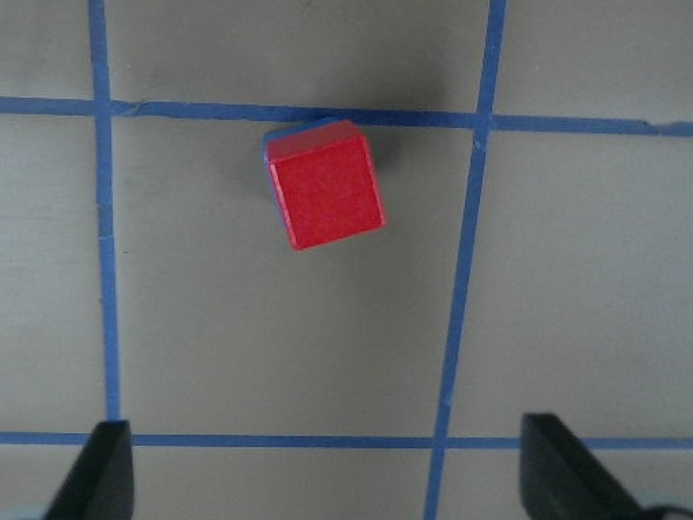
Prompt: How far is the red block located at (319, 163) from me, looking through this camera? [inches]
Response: 12.4

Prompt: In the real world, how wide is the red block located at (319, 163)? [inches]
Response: 1.9

